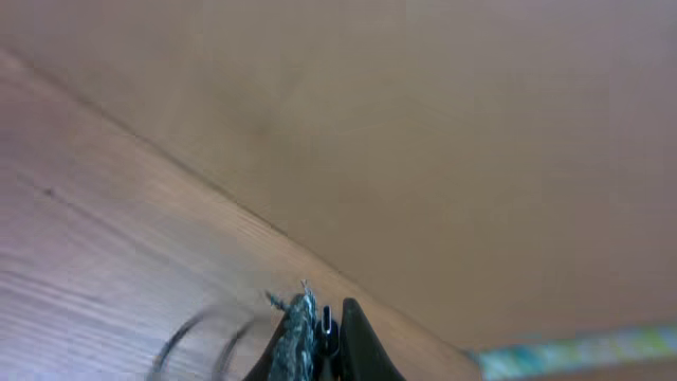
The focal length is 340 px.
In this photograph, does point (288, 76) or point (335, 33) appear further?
point (288, 76)

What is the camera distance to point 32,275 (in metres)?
0.44

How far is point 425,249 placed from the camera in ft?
1.99

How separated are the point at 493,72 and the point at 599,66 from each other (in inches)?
3.93

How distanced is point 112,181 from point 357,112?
41.2cm

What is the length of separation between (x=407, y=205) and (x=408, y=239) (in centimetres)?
8.0

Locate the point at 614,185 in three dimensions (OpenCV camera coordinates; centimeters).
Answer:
(35.1, -0.3, 42.8)

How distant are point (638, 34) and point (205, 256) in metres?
0.62

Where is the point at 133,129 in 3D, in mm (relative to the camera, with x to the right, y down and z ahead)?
(-363, -106, 615)

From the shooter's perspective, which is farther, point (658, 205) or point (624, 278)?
point (624, 278)

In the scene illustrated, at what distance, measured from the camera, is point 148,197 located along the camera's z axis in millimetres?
575

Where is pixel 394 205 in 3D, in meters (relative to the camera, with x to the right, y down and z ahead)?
(0.096, 0.028, 0.561)

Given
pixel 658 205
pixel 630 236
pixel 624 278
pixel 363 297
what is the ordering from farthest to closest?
pixel 363 297 > pixel 624 278 > pixel 630 236 > pixel 658 205

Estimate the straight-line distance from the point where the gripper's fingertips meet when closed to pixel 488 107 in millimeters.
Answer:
389

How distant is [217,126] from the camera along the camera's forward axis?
0.56 m

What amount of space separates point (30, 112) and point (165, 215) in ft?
0.86

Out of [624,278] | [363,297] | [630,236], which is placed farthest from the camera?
[363,297]

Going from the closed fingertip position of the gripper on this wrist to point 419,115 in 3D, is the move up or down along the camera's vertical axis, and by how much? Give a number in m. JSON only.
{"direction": "up", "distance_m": 0.129}

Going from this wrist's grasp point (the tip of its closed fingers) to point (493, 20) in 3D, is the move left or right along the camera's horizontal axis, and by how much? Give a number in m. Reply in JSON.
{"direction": "right", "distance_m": 0.163}

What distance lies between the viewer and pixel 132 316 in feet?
1.57

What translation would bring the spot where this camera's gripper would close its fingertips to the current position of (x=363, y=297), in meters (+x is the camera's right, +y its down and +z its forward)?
(0.058, 0.190, 0.612)

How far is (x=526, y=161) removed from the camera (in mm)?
442

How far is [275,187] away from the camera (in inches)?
24.15

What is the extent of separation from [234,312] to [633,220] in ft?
1.94

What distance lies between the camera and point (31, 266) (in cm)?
44.7

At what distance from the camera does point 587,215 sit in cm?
46.9

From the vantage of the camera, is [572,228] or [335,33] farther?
[572,228]
